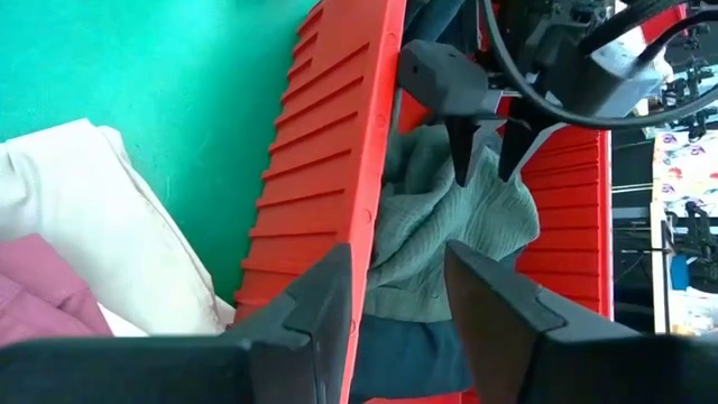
Work out how far the surface at <653, 181> is from the camera's viewpoint. I need it in meters.

2.67

Check which of the surface at <202, 138> and the surface at <654, 242> is farther from the camera.

surface at <654, 242>

Given the surface at <646, 302> and the surface at <204, 306>, return the one closer to the camera.

surface at <204, 306>

For this photo, is the surface at <287, 134> or the surface at <660, 186> closer to the camera?

surface at <287, 134>

In three-dimensional space, how far apart are the surface at <202, 138> and the surface at <660, 186>? I need it in meters.

3.32

